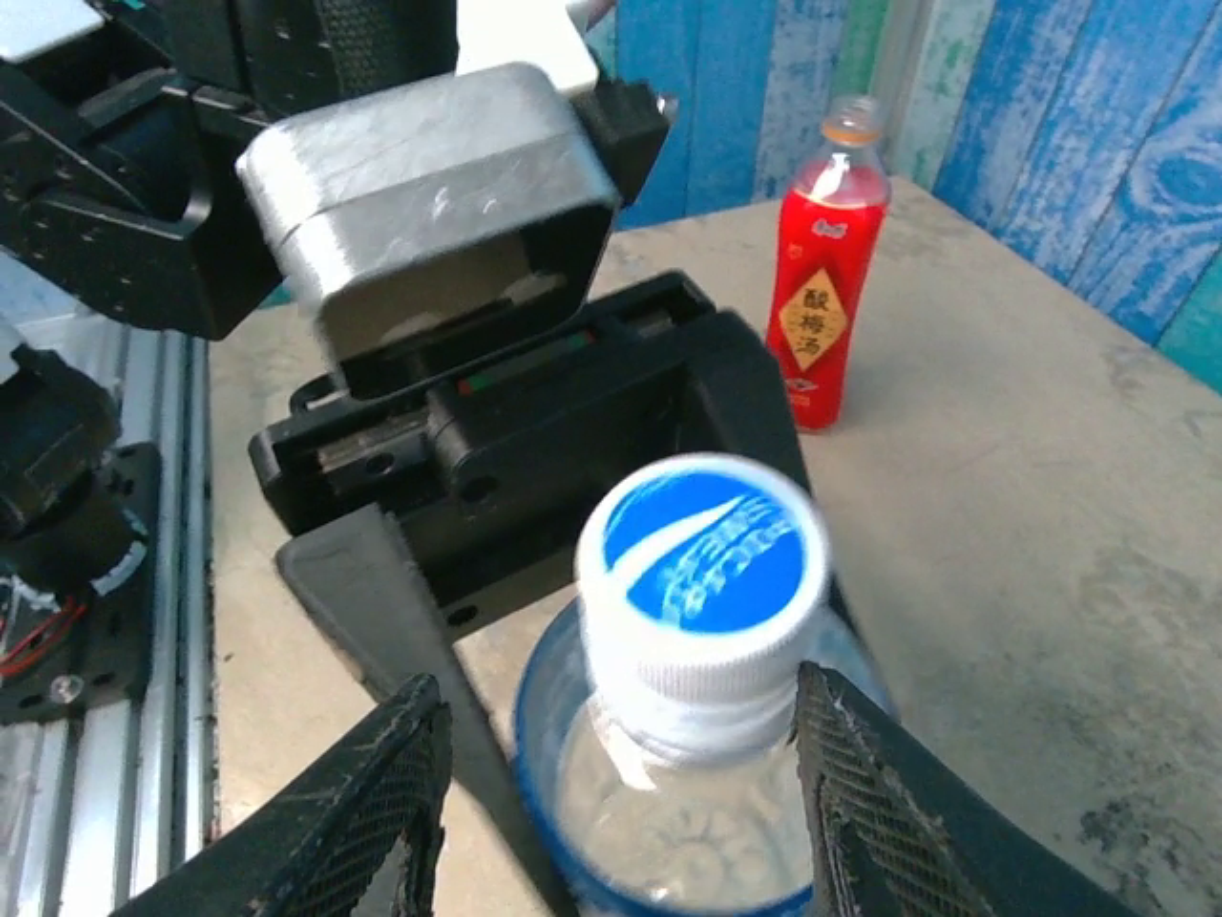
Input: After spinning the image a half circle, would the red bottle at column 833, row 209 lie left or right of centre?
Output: Left
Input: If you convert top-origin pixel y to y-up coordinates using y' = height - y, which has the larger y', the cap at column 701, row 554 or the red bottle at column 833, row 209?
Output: The red bottle
